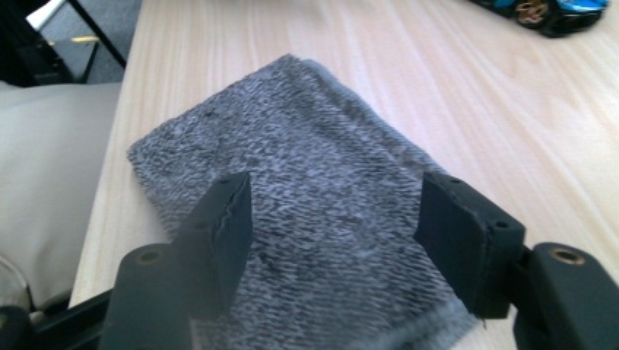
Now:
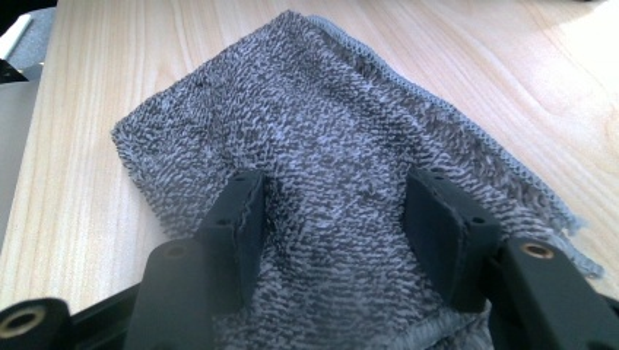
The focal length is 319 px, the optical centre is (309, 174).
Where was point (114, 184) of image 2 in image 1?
hidden
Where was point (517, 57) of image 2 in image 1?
[600, 187]
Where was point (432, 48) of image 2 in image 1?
[514, 160]
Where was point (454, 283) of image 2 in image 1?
on the gripper
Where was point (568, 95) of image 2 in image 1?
out of view
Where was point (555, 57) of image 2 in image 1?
out of view
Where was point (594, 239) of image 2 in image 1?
out of view
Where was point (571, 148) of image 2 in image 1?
out of view
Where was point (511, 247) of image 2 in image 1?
on the gripper
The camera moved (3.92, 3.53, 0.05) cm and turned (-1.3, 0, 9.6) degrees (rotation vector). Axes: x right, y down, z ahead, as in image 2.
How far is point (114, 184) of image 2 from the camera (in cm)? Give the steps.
Same point in image 1: hidden, so can't triangulate
Estimated depth: about 14.2 cm
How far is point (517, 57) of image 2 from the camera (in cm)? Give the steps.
Same point in image 1: (600, 187)
Lens distortion: small
Without the rotation = (600, 187) rotated by (1.3, 0, -9.6) degrees = (598, 131)
Disparity in x = 598 - 517 = 81 px
Pixels from centre = 598 - 309 = 289 px
Depth = (focal length * move right - pixels from centre * move ahead) / disparity = (319 * 3.92 - 289 * 0.05) / 81 = (1250.48 - 14.45) / 81 = 1236.03 / 81 = 15.3 cm
